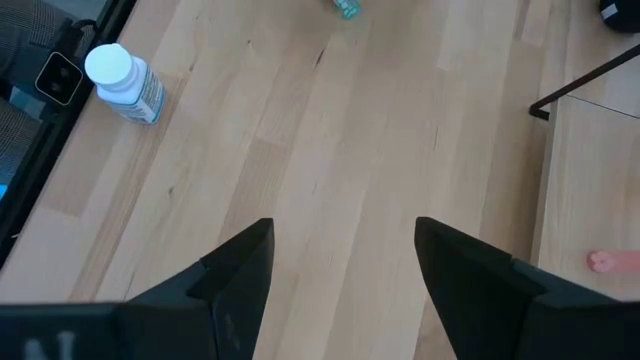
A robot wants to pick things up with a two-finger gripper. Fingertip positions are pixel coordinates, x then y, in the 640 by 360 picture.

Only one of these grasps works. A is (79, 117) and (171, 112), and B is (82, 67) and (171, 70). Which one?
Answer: B

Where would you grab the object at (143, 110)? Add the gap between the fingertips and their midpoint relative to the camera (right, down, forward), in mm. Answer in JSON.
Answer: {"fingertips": [[94, 107], [156, 60]], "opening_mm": 74, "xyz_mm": [-188, -94, 319]}

